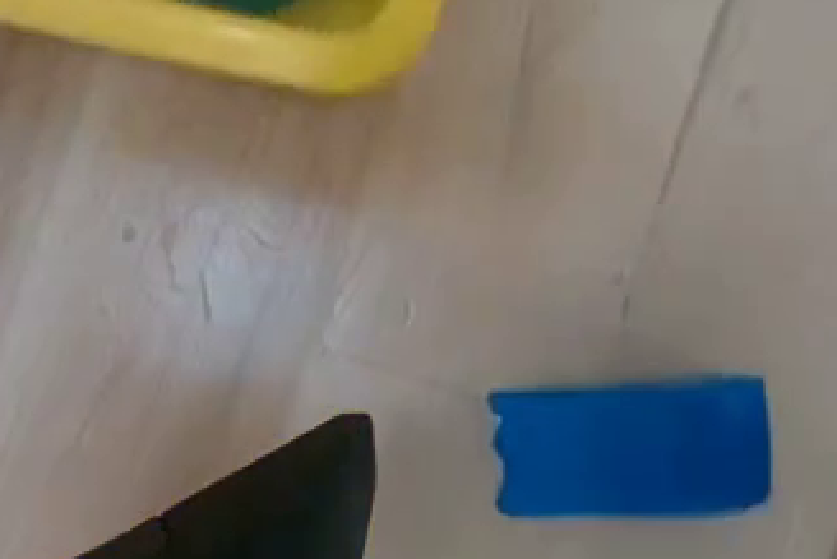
The small blue block near (x=649, y=447) narrower than 4 cm? yes
Which way sideways should the small blue block near (x=649, y=447) move so that it sits halfway across the photo horizontally? left
